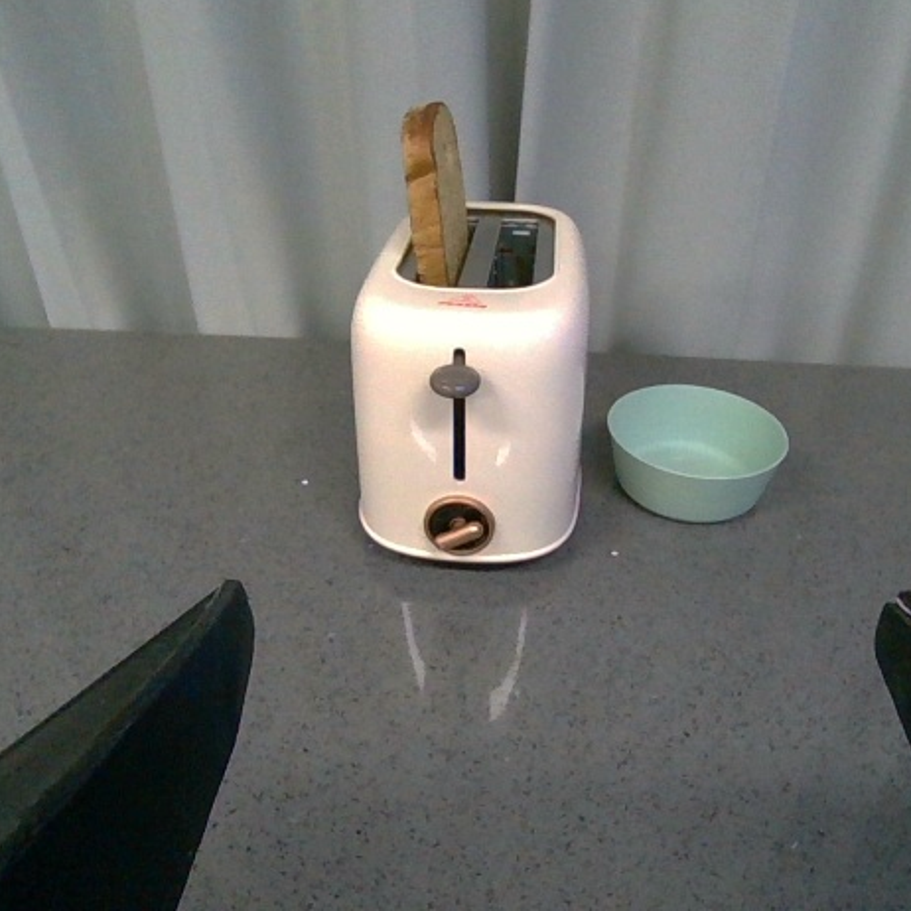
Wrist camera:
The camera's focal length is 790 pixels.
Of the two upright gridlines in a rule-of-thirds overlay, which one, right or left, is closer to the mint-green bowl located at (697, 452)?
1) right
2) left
1
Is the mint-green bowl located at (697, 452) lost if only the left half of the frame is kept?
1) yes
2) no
1
